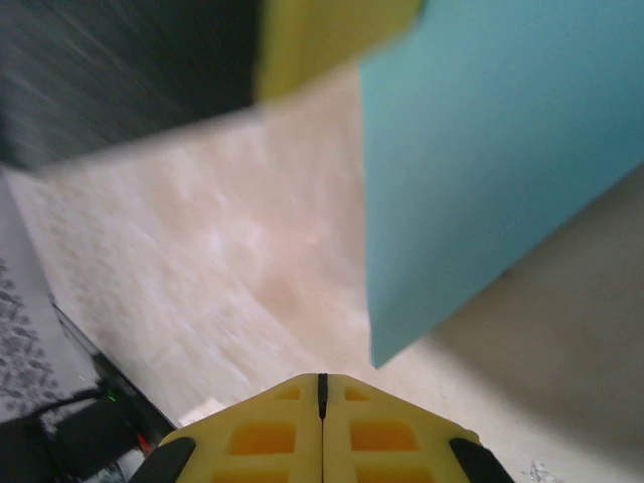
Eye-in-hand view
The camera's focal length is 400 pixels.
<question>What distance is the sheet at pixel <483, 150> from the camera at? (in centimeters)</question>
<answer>7.4 cm</answer>
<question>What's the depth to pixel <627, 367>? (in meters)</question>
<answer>0.070 m</answer>
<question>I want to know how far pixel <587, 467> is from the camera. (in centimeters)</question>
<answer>8.2 cm</answer>
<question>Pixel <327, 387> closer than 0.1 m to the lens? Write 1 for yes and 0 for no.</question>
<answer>1</answer>
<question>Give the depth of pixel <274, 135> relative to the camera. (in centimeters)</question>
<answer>11.5 cm</answer>
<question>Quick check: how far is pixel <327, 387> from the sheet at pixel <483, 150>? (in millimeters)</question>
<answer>56 mm</answer>
